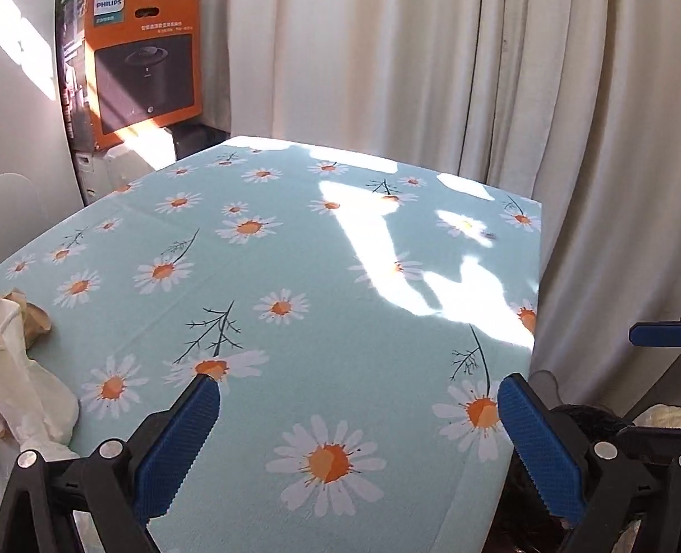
From the lens, the surface at (x=581, y=38) is about 45.6 cm away.
From the lens, the surface at (x=231, y=392) is about 20.1 cm away.
From the lens, the surface at (x=621, y=225) is about 66.5 cm away.
From the lens, the surface at (x=362, y=370) is about 21.8 cm away.
From the lens, the surface at (x=152, y=332) is about 23.7 cm away.
